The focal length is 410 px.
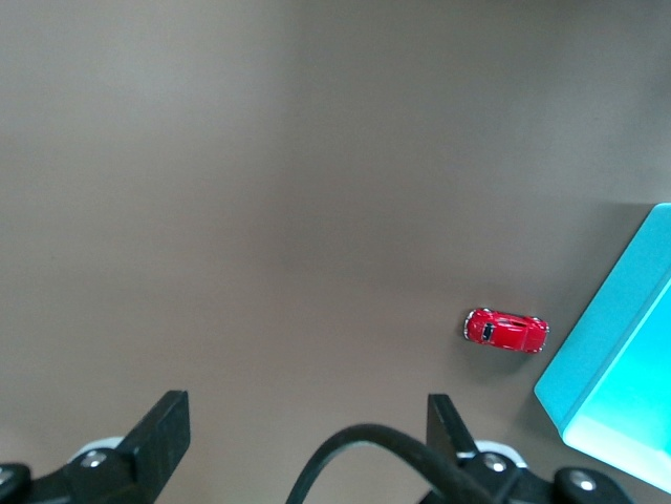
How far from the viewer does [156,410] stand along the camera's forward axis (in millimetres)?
132

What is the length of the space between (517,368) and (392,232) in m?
0.236

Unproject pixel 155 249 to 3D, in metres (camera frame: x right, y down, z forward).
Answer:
(-0.210, -0.005, 0.464)

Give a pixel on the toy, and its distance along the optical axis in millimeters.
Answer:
[505,331], 457 millimeters

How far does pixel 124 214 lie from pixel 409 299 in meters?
0.341

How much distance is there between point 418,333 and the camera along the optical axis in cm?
49.0

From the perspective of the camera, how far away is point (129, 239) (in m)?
0.462

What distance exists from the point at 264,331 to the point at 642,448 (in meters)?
0.508

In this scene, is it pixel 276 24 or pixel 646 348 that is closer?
pixel 276 24

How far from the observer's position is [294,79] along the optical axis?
1.356 feet

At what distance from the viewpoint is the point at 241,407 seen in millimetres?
516

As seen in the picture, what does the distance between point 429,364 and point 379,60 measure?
0.352m

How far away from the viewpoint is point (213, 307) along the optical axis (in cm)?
48.1

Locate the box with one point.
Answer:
(619, 368)

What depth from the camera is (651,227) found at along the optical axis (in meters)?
0.435

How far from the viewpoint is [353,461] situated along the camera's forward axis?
21.00 inches

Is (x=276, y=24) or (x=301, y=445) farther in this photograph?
(x=301, y=445)

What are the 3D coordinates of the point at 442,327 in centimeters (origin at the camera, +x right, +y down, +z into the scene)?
(12.6, 8.8, 48.8)
